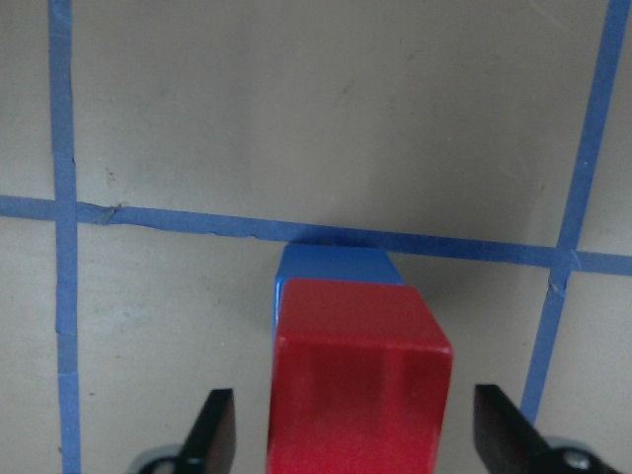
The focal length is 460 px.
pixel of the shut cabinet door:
not in the image
distance camera to the blue block (centimeters):
18.8
